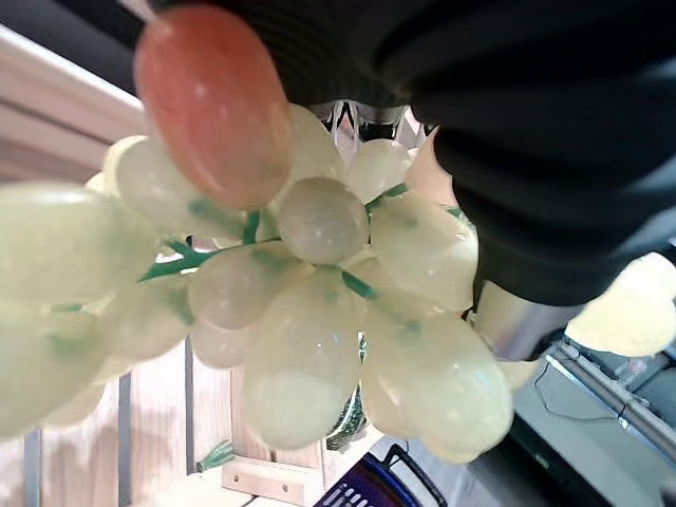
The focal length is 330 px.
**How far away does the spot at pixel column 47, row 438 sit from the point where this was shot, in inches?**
9.9 in

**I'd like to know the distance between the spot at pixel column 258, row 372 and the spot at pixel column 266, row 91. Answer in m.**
0.061 m

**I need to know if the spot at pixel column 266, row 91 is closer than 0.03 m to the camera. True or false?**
false

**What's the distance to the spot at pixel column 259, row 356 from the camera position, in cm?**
7.8 cm

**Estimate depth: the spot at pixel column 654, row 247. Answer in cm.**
5.5 cm

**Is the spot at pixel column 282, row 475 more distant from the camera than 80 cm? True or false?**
false

